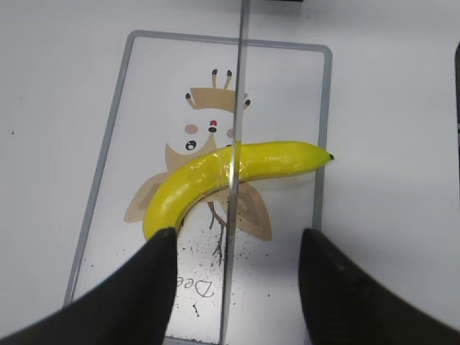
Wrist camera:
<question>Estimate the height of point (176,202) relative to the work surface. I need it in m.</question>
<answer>It's 0.035 m up.</answer>
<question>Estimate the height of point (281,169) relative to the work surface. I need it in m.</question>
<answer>Its height is 0.032 m.</answer>
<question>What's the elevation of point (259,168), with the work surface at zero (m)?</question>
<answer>It's 0.033 m up.</answer>
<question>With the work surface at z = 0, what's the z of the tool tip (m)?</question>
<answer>I'd estimate 0.215 m.</answer>
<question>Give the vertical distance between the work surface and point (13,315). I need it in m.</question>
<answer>It's 0.000 m up.</answer>
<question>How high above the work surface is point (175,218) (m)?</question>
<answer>Its height is 0.031 m.</answer>
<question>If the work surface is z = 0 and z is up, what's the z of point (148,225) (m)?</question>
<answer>It's 0.031 m up.</answer>
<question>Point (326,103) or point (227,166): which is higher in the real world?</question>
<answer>Point (227,166) is higher.</answer>
